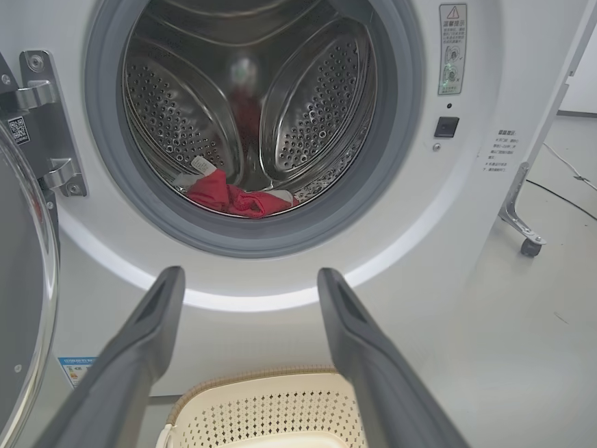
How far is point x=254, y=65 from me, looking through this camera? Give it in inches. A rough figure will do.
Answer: Approximately 23 inches
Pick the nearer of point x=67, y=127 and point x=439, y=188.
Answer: Point x=67, y=127
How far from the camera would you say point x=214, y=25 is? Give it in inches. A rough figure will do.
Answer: Approximately 21 inches
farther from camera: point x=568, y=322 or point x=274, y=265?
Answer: Point x=568, y=322
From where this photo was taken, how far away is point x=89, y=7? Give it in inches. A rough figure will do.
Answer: Approximately 9 inches
